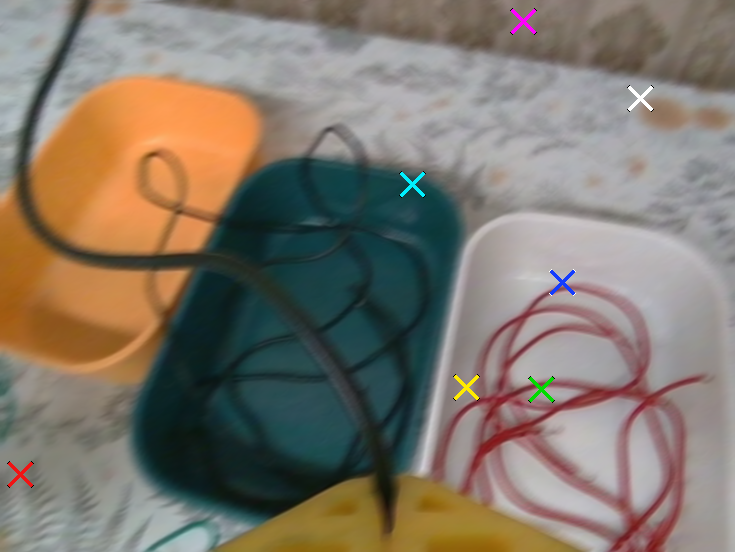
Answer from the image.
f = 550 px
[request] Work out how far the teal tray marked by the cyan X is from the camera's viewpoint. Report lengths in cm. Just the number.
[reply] 38.7
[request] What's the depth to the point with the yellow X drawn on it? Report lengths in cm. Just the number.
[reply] 37.0
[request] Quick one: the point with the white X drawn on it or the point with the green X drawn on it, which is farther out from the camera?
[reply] point with the white X drawn on it
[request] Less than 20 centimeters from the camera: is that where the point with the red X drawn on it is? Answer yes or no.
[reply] no
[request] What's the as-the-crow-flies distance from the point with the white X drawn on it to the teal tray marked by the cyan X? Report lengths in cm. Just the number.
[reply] 25.9
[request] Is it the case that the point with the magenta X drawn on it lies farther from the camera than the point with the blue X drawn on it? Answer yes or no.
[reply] yes
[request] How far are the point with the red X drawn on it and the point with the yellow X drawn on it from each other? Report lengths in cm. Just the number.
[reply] 30.8
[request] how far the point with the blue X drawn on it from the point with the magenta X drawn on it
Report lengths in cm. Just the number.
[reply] 26.7
